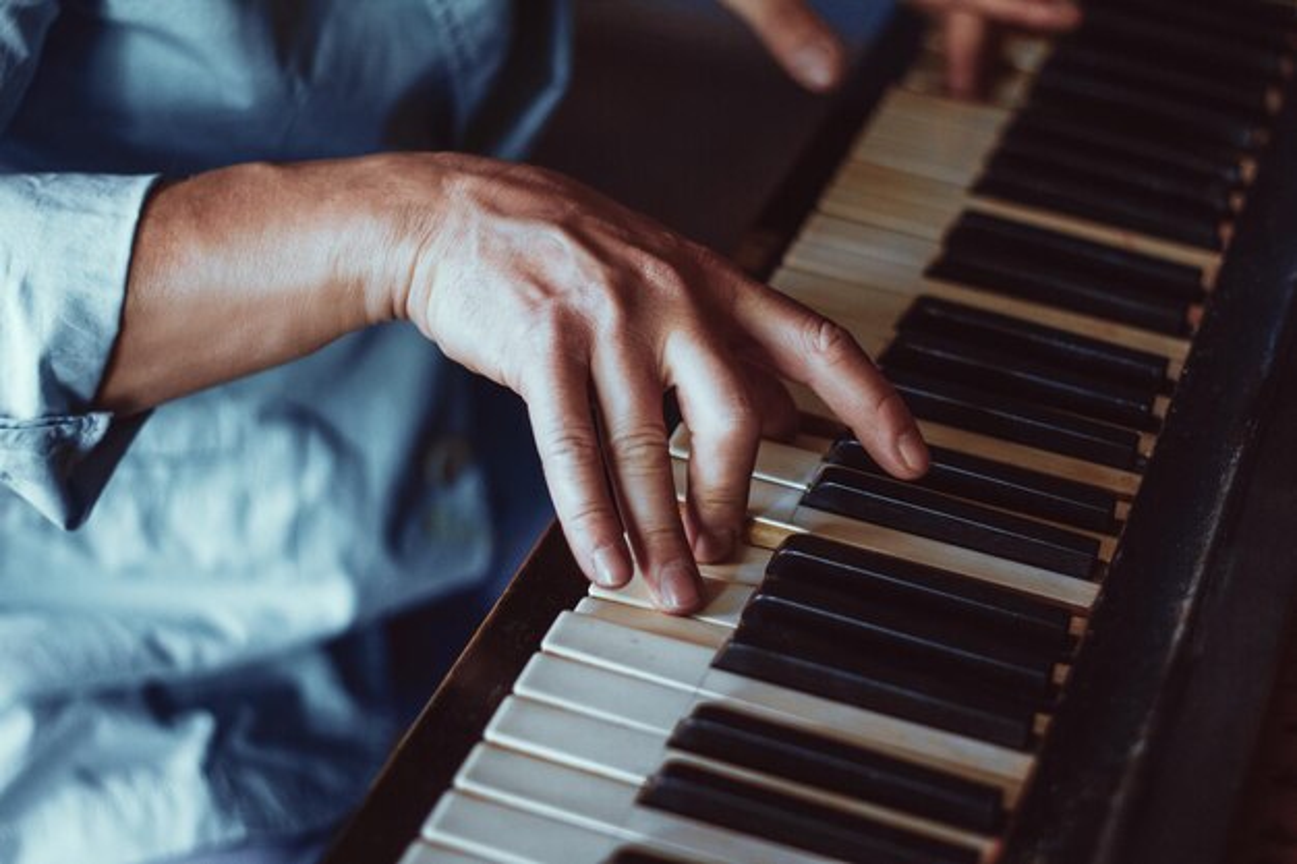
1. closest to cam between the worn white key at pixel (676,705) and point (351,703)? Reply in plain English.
the worn white key at pixel (676,705)
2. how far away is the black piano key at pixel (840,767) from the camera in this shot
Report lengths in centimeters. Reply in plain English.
The black piano key at pixel (840,767) sits about 66.5 cm away.
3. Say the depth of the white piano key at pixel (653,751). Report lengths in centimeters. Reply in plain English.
Looks like 66.9 cm.
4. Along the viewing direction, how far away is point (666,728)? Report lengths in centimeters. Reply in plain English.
That's 67.6 cm.
